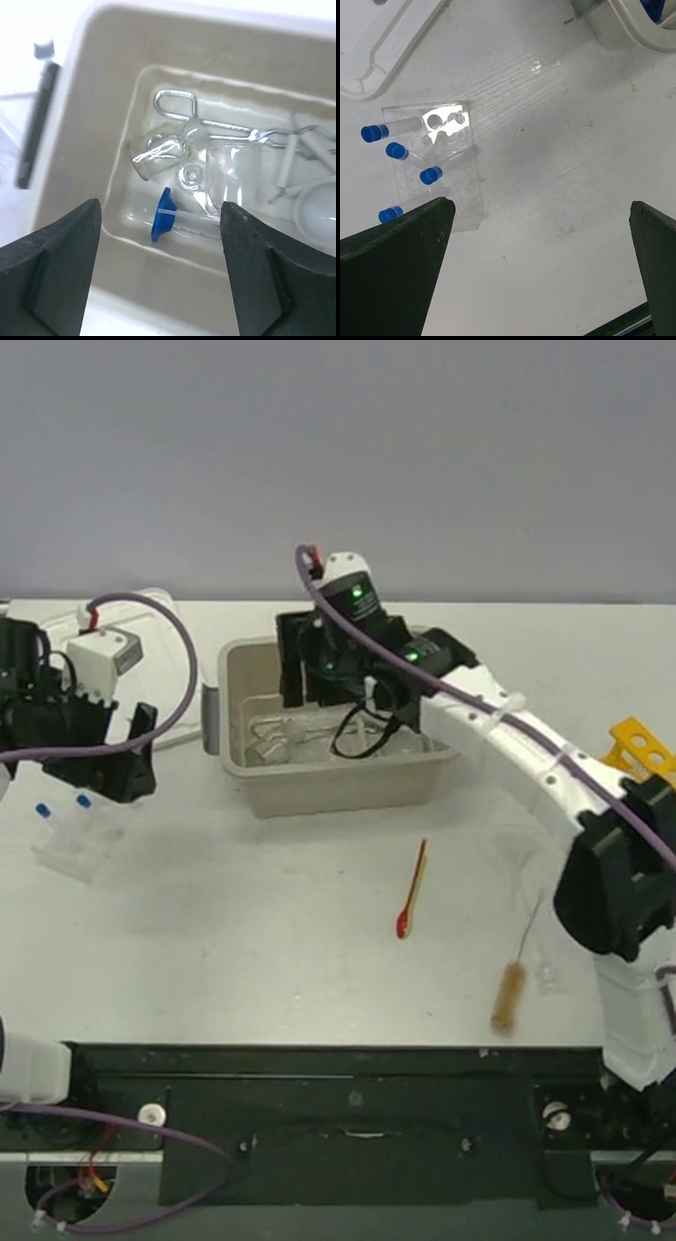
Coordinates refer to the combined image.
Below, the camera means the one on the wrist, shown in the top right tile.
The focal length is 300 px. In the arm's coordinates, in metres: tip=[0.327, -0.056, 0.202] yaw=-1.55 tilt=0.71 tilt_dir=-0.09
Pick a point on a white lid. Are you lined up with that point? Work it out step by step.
White lid: at (346, 42)
Where the gripper would land, going straight down: (530, 156)
Error right in the picture ~ -0.183 m
Error up in the picture ~ 0.115 m
Picture right, in the arm's axes = (cos(yaw), sin(yaw)) = (cos(-1.55), sin(-1.55)) = (0.021, -1.000)
Picture up, in the arm's axes = (-sin(yaw), cos(yaw)) = (1.000, 0.021)
Move = error right * picture right + error up * picture up = -0.183 * (0.021, -1.000) + 0.115 * (1.000, 0.021) = (0.111, 0.185) m
Target = tip + move = (0.327, -0.056) + (0.111, 0.185) = (0.438, 0.129) m
Length of the move = sqrt(0.111**2 + 0.185**2) = 0.216 m
Lined up (within 0.02 m)? 0.216 >= 0.02, so no
